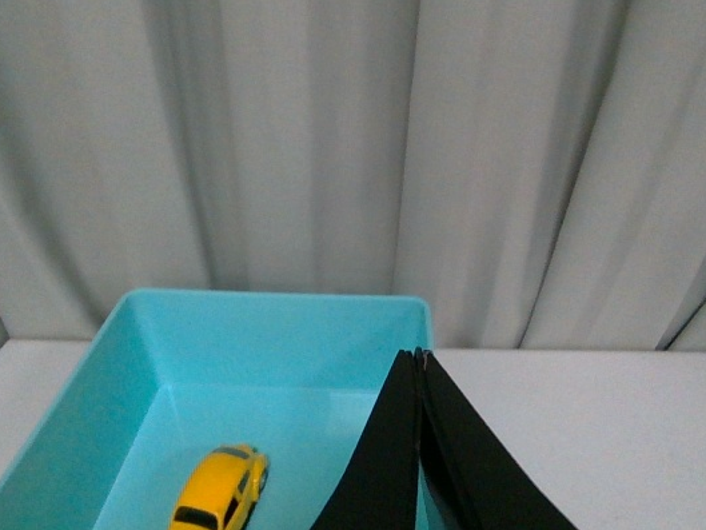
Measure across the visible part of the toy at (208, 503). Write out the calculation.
Actual size ≈ 4.8 cm
Edge pixels: (183, 490), (245, 522)
Apparent size = √((245 − 183)² + (522 − 490)²) = 70 px
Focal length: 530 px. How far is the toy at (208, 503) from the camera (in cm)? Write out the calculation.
Depth = focal length × actual size ÷ apparent size = 530 × 4.8 ÷ 70 = 36.3 cm
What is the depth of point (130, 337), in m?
0.43
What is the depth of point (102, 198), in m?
0.43
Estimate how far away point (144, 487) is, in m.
0.40
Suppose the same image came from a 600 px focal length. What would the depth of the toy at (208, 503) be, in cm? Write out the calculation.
Depth = focal length × actual size ÷ apparent size = 600 × 4.8 ÷ 70 = 41.1 cm
